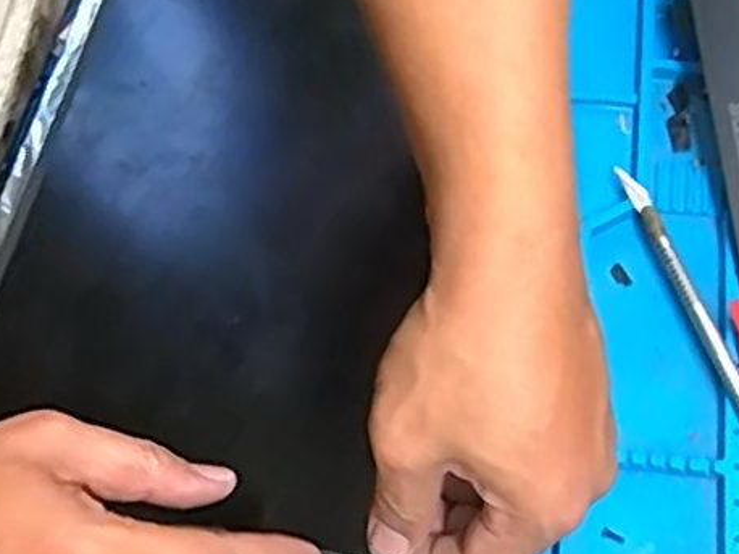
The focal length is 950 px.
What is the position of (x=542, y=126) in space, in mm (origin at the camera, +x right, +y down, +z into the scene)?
(55, -47, 303)

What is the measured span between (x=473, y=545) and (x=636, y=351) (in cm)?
13.1

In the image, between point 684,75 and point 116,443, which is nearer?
point 116,443

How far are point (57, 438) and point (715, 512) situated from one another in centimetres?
25.4

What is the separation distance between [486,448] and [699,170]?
0.704 ft

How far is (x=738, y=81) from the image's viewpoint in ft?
1.386

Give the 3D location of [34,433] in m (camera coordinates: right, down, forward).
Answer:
(-0.110, 0.052, 0.321)

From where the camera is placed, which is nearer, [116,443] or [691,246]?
[116,443]

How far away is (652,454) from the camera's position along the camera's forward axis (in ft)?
1.272

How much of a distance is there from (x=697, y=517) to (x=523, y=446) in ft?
0.392

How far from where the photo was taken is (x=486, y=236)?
29.9cm

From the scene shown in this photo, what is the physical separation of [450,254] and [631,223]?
0.525ft

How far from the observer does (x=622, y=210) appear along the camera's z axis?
1.446 feet

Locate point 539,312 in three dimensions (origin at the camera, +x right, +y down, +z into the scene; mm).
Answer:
(55, 12, 303)

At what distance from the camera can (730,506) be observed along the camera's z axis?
374 mm

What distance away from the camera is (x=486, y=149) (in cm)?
29.4

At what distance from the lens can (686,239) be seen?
43.9cm

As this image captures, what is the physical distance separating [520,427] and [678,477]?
118 mm

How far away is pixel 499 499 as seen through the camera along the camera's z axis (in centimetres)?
31.5

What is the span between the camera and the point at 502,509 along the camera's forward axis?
0.318 m
